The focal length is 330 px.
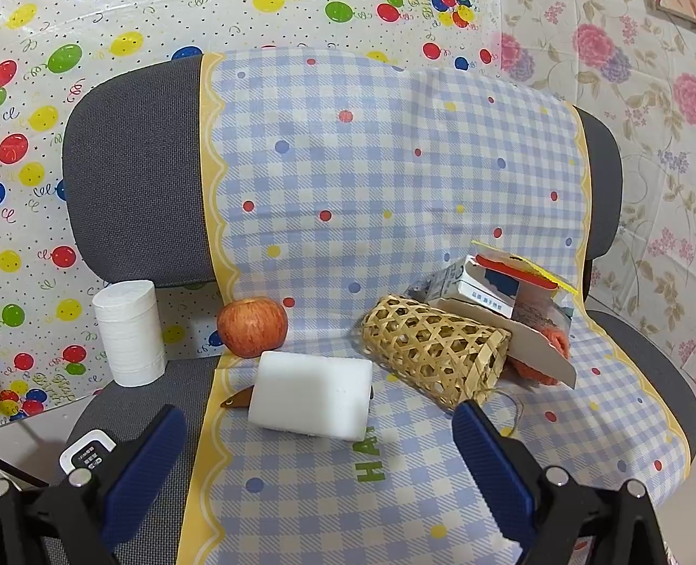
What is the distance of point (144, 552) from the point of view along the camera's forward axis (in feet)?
0.496

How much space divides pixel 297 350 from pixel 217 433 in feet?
0.484

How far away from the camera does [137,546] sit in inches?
6.06

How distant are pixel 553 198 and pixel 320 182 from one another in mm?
364

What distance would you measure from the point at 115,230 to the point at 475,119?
0.469 meters

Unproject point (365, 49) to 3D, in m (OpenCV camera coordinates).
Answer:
(0.041, -0.421, 0.489)

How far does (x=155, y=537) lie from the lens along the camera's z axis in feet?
0.543

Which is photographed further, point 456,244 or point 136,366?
point 456,244

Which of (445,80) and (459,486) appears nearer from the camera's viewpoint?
(459,486)

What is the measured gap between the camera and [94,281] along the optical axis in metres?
0.413

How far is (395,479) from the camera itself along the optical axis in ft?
0.762

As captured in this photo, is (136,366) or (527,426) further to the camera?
(136,366)

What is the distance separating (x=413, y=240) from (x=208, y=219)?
24.3 cm

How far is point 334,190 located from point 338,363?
187mm

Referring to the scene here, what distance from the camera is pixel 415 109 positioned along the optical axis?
1.178 ft

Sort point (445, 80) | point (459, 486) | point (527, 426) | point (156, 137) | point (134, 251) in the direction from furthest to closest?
point (445, 80) → point (134, 251) → point (156, 137) → point (527, 426) → point (459, 486)

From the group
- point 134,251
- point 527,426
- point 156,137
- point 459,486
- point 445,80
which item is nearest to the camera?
point 459,486

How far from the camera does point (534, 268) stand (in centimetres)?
25.7

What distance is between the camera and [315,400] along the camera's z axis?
10.53 inches

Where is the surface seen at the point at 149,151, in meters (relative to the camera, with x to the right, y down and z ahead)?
(-0.211, -0.151, 0.297)

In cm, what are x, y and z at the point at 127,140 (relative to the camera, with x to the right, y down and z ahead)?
(-23.9, -16.7, 28.5)

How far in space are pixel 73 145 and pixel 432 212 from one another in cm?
44.8

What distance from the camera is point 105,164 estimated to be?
28.3 cm
